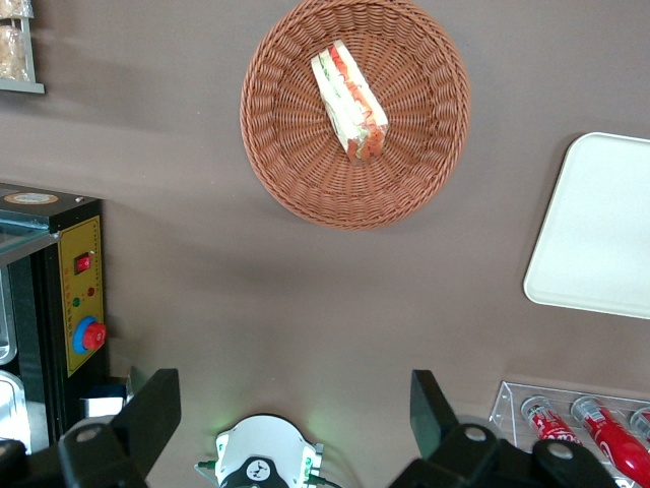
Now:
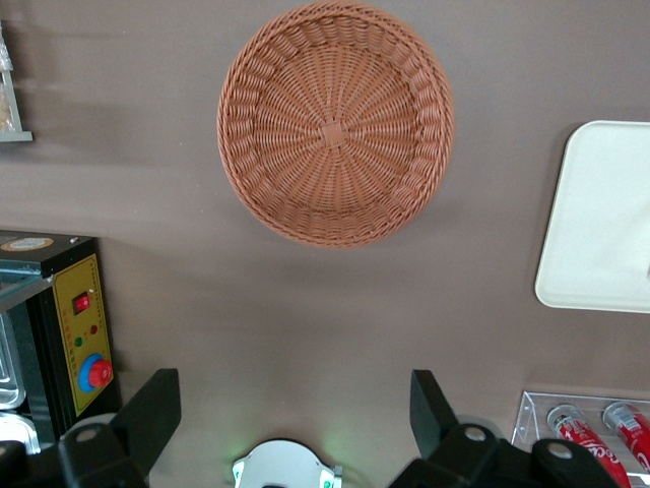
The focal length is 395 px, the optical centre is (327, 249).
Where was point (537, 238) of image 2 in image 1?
[531, 237]
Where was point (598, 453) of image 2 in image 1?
[567, 440]
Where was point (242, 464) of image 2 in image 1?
[226, 436]
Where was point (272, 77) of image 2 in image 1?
[298, 57]
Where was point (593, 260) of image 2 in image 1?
[579, 263]
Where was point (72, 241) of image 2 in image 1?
[78, 200]
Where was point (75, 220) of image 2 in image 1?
[80, 179]
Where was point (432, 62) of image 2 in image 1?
[455, 59]
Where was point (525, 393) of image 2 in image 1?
[504, 383]
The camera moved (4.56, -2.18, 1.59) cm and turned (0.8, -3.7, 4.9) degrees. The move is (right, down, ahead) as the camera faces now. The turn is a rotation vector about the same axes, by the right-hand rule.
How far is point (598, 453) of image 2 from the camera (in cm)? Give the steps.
In image 1: (567, 440)
Lens distortion: small
Without the rotation = (567, 440) rotated by (-0.8, 3.7, -4.9) degrees = (622, 432)
Parallax in x = 622 − 598 = 24 px
Pixels from centre = 622 − 327 = 295 px
Depth = (focal length × move right − pixels from centre × move ahead) ÷ parallax = (395 × 4.56 − 295 × 1.59) ÷ 24 = (1801.2 − 469.05) ÷ 24 = 1332.15 ÷ 24 = 55.5 cm
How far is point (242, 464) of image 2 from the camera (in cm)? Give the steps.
In image 1: (226, 436)
Lens distortion: small
Without the rotation = (226, 436) rotated by (-0.8, 3.7, -4.9) degrees = (269, 447)
Parallax in x = 269 − 242 = 27 px
Pixels from centre = 269 − 327 = -58 px
Depth = (focal length × move right − pixels from centre × move ahead) ÷ parallax = (395 × 4.56 − (-58) × 1.59) ÷ 27 = (1801.2 − (-92.22)) ÷ 27 = 1893.42 ÷ 27 = 70.1 cm
